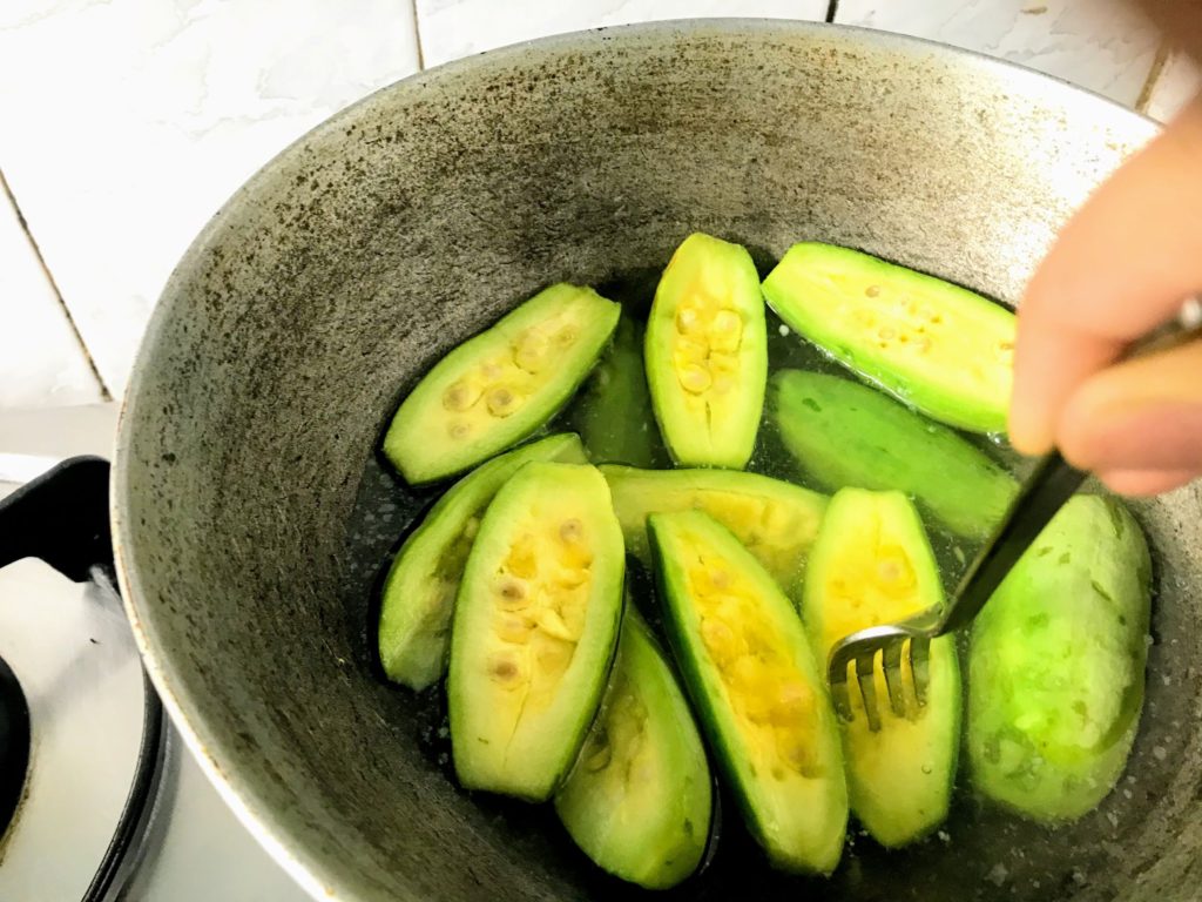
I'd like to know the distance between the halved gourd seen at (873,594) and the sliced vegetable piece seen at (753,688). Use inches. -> About 1.8 in.
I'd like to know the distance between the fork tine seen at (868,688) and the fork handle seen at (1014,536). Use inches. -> About 2.7 in.
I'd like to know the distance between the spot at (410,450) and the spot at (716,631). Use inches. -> About 4.3 in.
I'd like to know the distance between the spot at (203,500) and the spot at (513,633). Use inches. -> About 3.6 in.
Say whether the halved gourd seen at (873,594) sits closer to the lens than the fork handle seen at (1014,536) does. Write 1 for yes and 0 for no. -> 0
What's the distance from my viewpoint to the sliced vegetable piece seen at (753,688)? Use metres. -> About 0.424 m.
